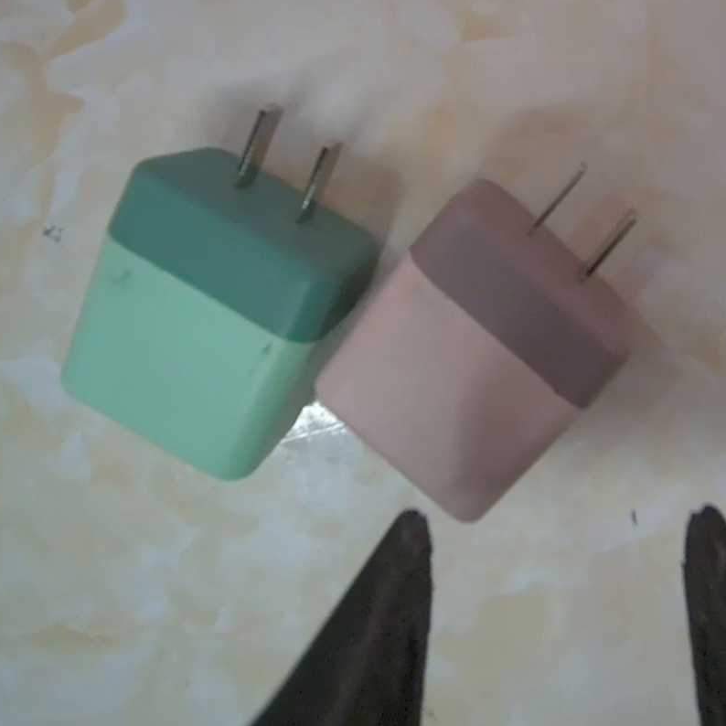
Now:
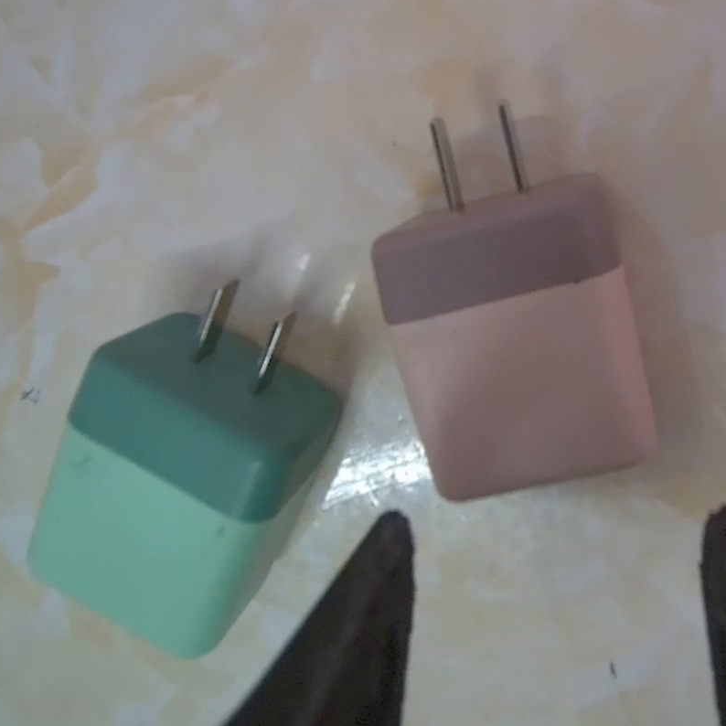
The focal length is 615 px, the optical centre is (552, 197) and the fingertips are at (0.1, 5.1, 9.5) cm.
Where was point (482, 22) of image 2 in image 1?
out of view
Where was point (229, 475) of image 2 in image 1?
[278, 294]
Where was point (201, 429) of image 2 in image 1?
[250, 246]
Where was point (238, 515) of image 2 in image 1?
[285, 334]
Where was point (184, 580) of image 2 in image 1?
[226, 397]
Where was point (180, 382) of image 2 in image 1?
[225, 202]
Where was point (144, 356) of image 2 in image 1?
[187, 176]
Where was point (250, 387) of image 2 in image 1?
[293, 217]
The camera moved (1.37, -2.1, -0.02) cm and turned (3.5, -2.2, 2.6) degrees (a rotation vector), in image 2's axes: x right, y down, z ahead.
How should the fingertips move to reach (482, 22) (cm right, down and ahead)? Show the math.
Match in image 1: out of view, so can't triangulate
Estimated depth ≈ 12.2 cm
Right of the camera ≈ -1.4 cm
Down from the camera ≈ -3.2 cm
From the fingertips = (right, down, depth) - fingertips = (-1.4, -3.2, 12.2) - (0.1, 5.1, 9.5) = (-1.5, -8.3, 2.7) cm
Would the fingertips close on that exact spot? no
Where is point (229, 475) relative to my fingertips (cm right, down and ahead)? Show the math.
Match in image 1: (278, 294)
Lens distortion: small, but non-square pixels can throw off triangulation
Estimated depth ≈ 10.7 cm
Right of the camera ≈ -5.6 cm
Down from the camera ≈ 4.5 cm
From the fingertips = (right, down, depth) - fingertips = (-5.6, 4.5, 10.7) - (0.1, 5.1, 9.5) = (-5.7, -0.6, 1.2) cm
Would the fingertips close on that exact spot? no
